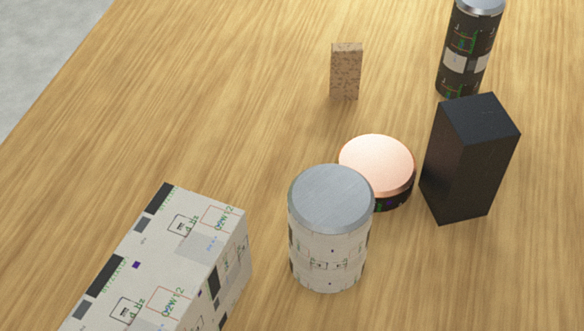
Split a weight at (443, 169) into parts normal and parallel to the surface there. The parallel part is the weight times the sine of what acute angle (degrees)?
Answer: Roughly 90 deg
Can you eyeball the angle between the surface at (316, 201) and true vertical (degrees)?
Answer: Roughly 90 deg
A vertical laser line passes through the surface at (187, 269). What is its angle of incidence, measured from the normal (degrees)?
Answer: Roughly 0 deg
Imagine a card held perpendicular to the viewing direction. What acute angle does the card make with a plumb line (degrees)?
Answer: Roughly 51 deg
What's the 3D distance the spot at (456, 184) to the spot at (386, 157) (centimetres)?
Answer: Roughly 9.0cm
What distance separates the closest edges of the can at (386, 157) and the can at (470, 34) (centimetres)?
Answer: Roughly 11.4cm
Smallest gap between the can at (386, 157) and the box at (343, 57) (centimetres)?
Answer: Roughly 8.2cm
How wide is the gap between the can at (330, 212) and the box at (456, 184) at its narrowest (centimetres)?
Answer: Roughly 8.4cm
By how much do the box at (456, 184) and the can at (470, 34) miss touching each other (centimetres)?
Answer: Roughly 10.8cm
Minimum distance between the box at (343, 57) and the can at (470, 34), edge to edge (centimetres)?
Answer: Roughly 9.5cm
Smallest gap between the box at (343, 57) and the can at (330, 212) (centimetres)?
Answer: Roughly 18.4cm
